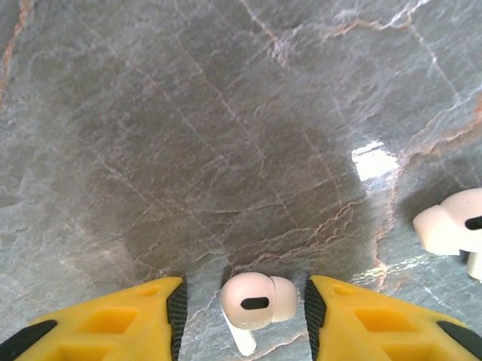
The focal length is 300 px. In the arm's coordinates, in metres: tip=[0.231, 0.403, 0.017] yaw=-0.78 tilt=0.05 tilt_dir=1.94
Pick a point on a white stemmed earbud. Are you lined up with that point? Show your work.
White stemmed earbud: pixel (253, 302)
Spot straight below the gripper: (245, 288)
Error right in the image: about 0.002 m
Error up in the image: about 0.008 m (measured in the arm's xy plane; from this camera angle, the point appears below the landing spot)
Image right, in the arm's axes = (cos(yaw), sin(yaw)) = (cos(-0.78), sin(-0.78)) = (0.711, -0.703)
Image up, in the arm's axes = (-sin(yaw), cos(yaw)) = (0.703, 0.711)
Move = error right * image right + error up * image up = 0.002 * (0.711, -0.703) + 0.008 * (0.703, 0.711) = (0.007, 0.004) m
Goal = tip + move = (0.231, 0.403) + (0.007, 0.004) = (0.238, 0.407) m
Length of the move = sqrt(0.007^2 + 0.004^2) = 0.008 m
Lined up (within 0.02 m)? 0.008 < 0.02, so yes
